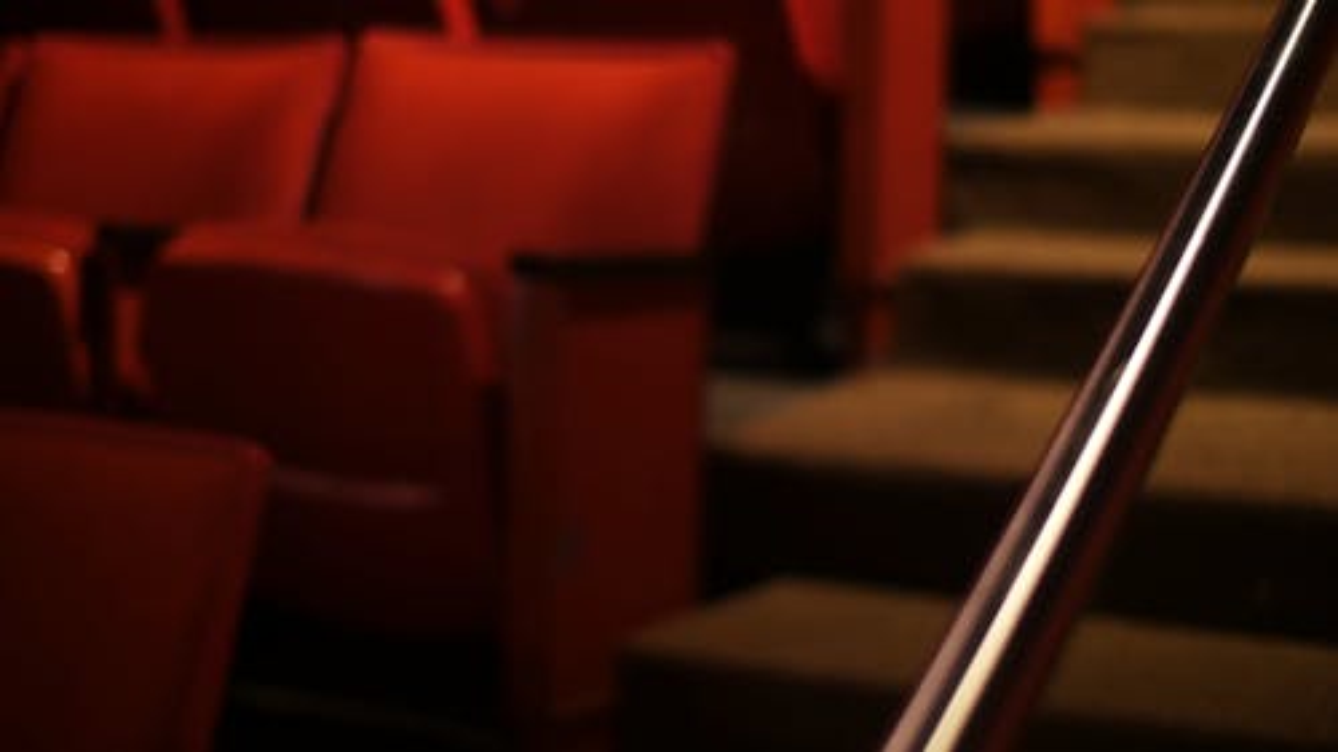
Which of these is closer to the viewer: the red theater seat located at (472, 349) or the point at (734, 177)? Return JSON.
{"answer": "red theater seat located at (472, 349)"}
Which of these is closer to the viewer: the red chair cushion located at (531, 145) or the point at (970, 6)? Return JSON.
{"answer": "red chair cushion located at (531, 145)"}
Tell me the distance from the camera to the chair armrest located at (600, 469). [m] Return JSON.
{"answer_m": 3.88}
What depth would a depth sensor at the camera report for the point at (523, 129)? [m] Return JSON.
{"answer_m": 4.32}
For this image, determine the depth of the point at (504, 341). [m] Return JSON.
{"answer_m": 3.83}
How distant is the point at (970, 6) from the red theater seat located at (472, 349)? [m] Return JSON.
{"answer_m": 1.82}
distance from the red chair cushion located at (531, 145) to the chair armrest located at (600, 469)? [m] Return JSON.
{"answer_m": 0.59}
